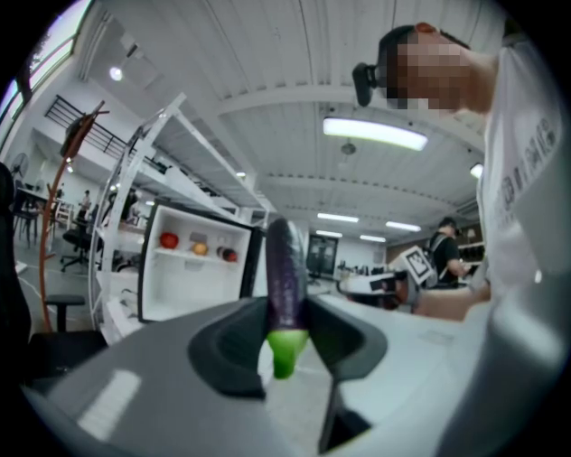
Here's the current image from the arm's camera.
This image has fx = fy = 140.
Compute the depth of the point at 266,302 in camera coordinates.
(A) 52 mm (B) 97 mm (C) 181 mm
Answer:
B
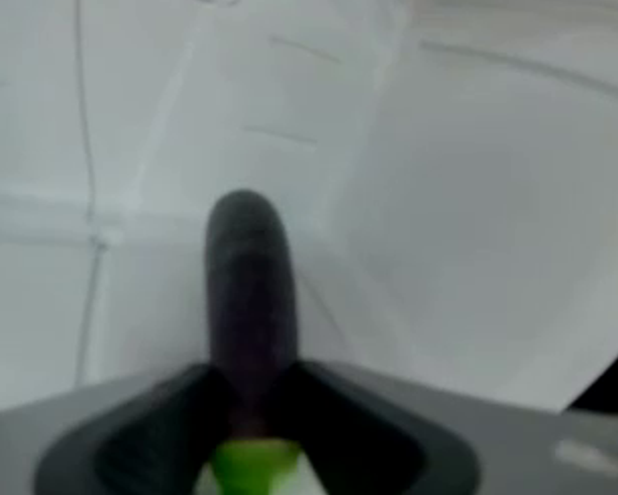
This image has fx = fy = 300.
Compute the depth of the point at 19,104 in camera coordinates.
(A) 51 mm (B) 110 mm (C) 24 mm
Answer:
B
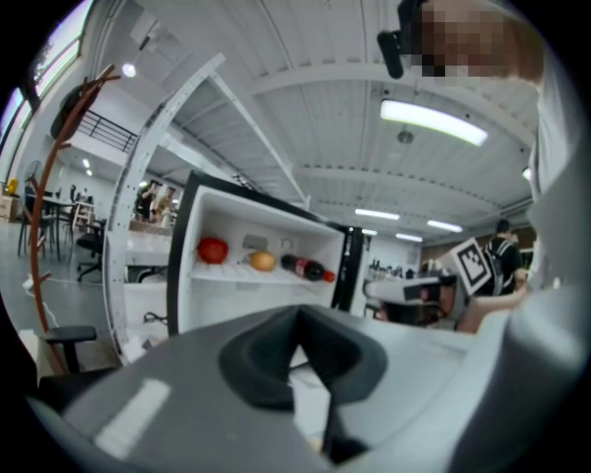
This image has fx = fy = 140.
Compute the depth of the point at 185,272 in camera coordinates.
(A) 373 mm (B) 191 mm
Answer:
B
